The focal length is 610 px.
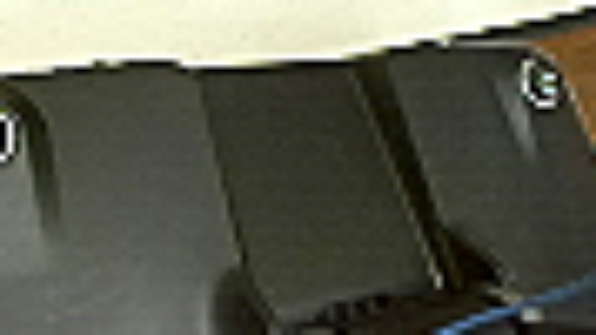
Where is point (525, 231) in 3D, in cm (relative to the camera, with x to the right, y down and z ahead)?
(21.6, 6.1, 57.9)

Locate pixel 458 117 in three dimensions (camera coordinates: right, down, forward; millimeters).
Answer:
(156, -49, 594)

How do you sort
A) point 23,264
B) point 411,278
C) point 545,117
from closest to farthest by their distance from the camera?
point 23,264 → point 411,278 → point 545,117

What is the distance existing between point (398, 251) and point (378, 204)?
4.7 cm

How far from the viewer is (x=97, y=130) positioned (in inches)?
18.08

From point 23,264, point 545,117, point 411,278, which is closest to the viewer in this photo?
point 23,264

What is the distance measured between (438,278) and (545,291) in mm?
105

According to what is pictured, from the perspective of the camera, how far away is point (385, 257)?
53.8cm

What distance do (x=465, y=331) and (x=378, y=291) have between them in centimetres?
13.5

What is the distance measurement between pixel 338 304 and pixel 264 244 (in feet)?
0.258

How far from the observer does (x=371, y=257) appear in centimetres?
53.4

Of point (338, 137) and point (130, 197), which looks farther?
point (338, 137)

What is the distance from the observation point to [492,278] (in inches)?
21.15

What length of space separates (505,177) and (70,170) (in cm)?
39.7

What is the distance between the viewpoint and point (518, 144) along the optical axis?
2.012 ft

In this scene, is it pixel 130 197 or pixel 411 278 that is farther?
pixel 411 278

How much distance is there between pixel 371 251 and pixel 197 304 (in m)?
0.171

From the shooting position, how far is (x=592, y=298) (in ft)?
1.904

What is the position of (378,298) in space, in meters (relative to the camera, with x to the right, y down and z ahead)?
(0.068, 0.112, 0.517)

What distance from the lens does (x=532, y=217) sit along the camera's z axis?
1.931 feet

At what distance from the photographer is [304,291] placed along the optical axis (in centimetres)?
49.8

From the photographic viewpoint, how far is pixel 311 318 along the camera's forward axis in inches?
19.28

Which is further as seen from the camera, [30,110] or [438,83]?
[438,83]
